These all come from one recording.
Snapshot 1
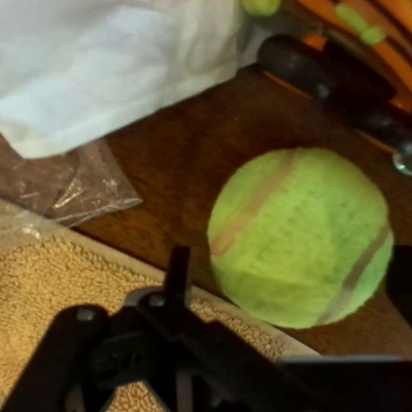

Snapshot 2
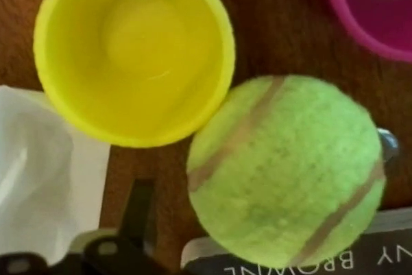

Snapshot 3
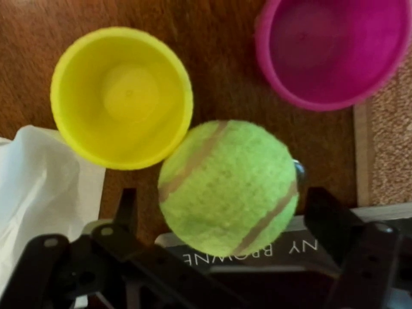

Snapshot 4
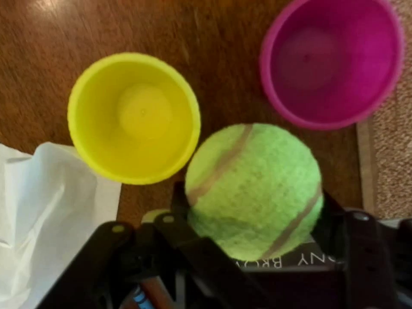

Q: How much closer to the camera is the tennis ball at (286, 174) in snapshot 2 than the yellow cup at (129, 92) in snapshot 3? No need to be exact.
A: 2 cm
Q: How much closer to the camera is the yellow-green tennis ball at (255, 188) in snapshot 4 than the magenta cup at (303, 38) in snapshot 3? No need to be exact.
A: 3 cm
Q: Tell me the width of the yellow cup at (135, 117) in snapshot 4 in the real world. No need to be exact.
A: 6 cm
